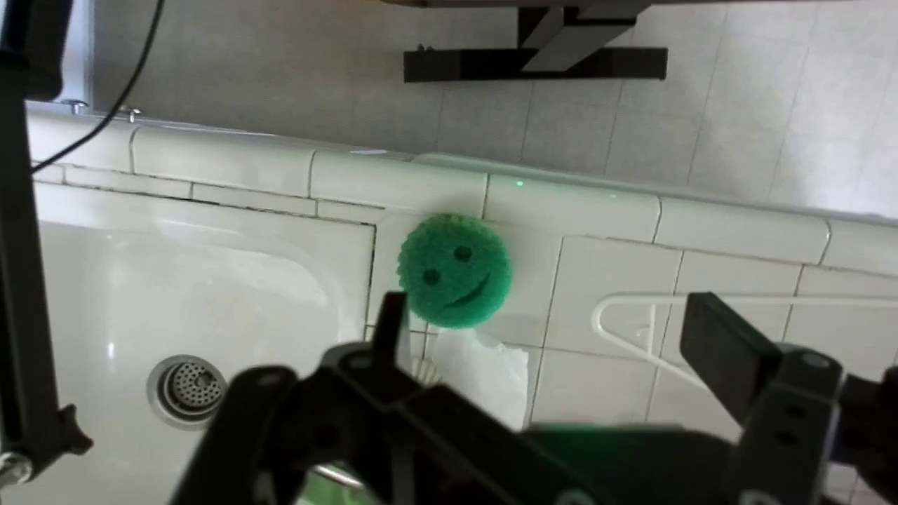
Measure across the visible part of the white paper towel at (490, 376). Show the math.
Real size ≈ 9.7 cm
Edges: (431, 350), (527, 393)
Size in the image = √((527 - 431)² + (393 - 350)²) = 105 px
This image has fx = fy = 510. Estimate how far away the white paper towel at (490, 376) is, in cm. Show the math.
Distance = focal length · real size / size in the image = 510 · 9.7 / 105 = 47.1 cm
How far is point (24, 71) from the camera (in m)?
0.285
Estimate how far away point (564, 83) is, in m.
1.278
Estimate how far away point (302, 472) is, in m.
0.114
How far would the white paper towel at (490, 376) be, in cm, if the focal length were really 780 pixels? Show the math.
Distance = focal length · real size / size in the image = 780 · 9.7 / 105 = 72.1 cm
